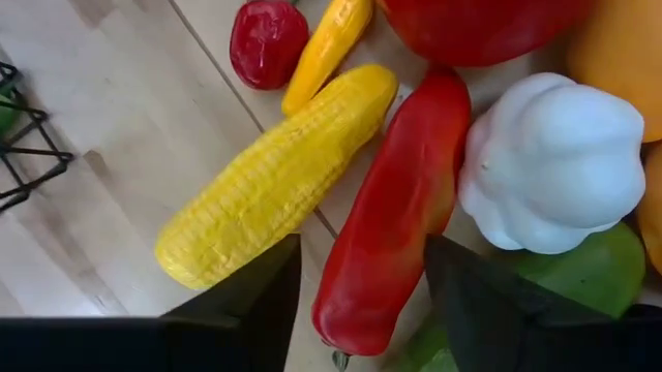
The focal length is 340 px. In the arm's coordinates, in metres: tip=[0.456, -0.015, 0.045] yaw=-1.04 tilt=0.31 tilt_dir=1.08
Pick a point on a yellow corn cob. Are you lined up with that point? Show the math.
Yellow corn cob: at (261, 197)
Where the gripper would land: (368, 236)
Error right in the image: about -0.040 m
Error up in the image: about 0.014 m
Image right, in the arm's axes = (cos(yaw), sin(yaw)) = (cos(-1.04), sin(-1.04)) = (0.506, -0.862)
Image up, in the arm's axes = (-sin(yaw), cos(yaw)) = (0.862, 0.506)
Move = error right * image right + error up * image up = -0.040 * (0.506, -0.862) + 0.014 * (0.862, 0.506) = (-0.008, 0.042) m
New position = tip + move = (0.456, -0.015) + (-0.008, 0.042) = (0.448, 0.027) m
Length of the move = sqrt((-0.008)^2 + 0.042^2) = 0.043 m
Lined up (within 0.02 m)? 0.043 >= 0.02, so no
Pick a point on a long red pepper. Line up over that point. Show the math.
Long red pepper: at (405, 199)
Where the gripper would land: (368, 236)
Error right in the image: about 0.013 m
Error up in the image: about 0.013 m
Image right, in the arm's axes = (cos(yaw), sin(yaw)) = (cos(-1.04), sin(-1.04)) = (0.506, -0.862)
Image up, in the arm's axes = (-sin(yaw), cos(yaw)) = (0.862, 0.506)
Move = error right * image right + error up * image up = 0.013 * (0.506, -0.862) + 0.013 * (0.862, 0.506) = (0.018, -0.005) m
New position = tip + move = (0.456, -0.015) + (0.018, -0.005) = (0.474, -0.020) m
Length of the move = sqrt(0.018^2 + (-0.005)^2) = 0.019 m
Lined up to begin with (within 0.02 m)? 0.019 < 0.02, so yes
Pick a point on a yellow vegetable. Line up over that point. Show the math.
Yellow vegetable: at (343, 21)
Where the gripper would land: (368, 236)
Error right in the image: about -0.011 m
Error up in the image: about 0.083 m
Image right, in the arm's axes = (cos(yaw), sin(yaw)) = (cos(-1.04), sin(-1.04)) = (0.506, -0.862)
Image up, in the arm's axes = (-sin(yaw), cos(yaw)) = (0.862, 0.506)
Move = error right * image right + error up * image up = -0.011 * (0.506, -0.862) + 0.083 * (0.862, 0.506) = (0.066, 0.051) m
New position = tip + move = (0.456, -0.015) + (0.066, 0.051) = (0.522, 0.036) m
Length of the move = sqrt(0.066^2 + 0.051^2) = 0.083 m
Lined up to begin with (within 0.02 m)? 0.083 >= 0.02, so no
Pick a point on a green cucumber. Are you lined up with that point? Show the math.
Green cucumber: at (594, 274)
Where the gripper would land: (368, 236)
Error right in the image: about 0.077 m
Error up in the image: about -0.011 m
Image right, in the arm's axes = (cos(yaw), sin(yaw)) = (cos(-1.04), sin(-1.04)) = (0.506, -0.862)
Image up, in the arm's axes = (-sin(yaw), cos(yaw)) = (0.862, 0.506)
Move = error right * image right + error up * image up = 0.077 * (0.506, -0.862) + (-0.011) * (0.862, 0.506) = (0.029, -0.072) m
New position = tip + move = (0.456, -0.015) + (0.029, -0.072) = (0.485, -0.087) m
Length of the move = sqrt(0.029^2 + (-0.072)^2) = 0.078 m
Lined up (within 0.02 m)? 0.078 >= 0.02, so no
